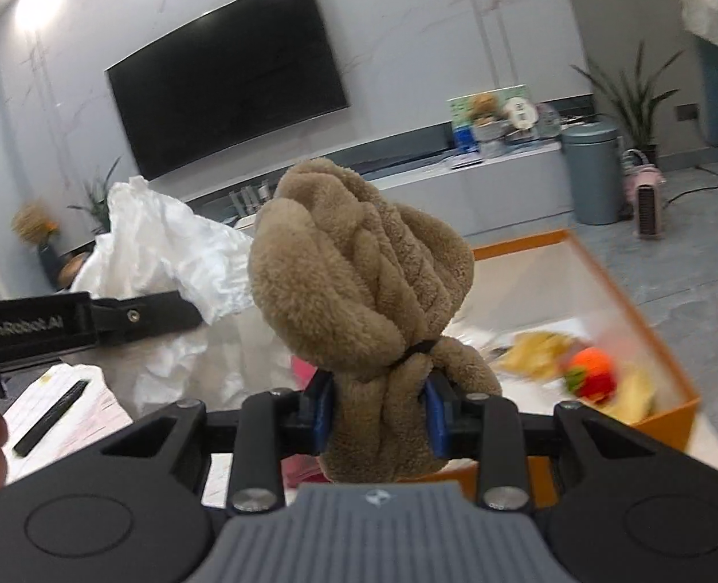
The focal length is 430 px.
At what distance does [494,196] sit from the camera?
1736 mm

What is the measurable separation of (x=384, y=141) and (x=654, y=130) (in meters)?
1.418

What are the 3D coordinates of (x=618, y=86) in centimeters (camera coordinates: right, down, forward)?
(124.5, -99.1, 163.3)

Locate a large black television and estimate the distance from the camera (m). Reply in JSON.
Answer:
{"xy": [227, 74], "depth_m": 1.735}

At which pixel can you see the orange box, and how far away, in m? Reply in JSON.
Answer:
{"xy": [669, 363], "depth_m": 0.213}

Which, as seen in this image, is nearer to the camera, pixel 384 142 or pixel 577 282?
pixel 577 282

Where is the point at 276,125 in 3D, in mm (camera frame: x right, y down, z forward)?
(-382, -748, 1833)

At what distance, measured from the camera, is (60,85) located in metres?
1.868

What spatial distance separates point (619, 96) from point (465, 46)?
74.2 cm

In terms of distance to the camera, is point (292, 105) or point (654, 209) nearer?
point (654, 209)

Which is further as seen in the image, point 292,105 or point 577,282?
point 292,105

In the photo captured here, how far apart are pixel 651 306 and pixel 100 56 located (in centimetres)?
272.7

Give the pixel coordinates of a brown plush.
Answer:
[356,277]

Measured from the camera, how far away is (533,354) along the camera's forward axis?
34.7 cm

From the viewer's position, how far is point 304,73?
1.713 meters

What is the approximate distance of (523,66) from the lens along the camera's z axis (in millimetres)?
1675

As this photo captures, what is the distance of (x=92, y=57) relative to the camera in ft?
5.866

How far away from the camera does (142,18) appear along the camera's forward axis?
1.689 metres

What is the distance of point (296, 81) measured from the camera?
5.689 ft

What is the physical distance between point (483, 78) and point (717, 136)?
1408 millimetres
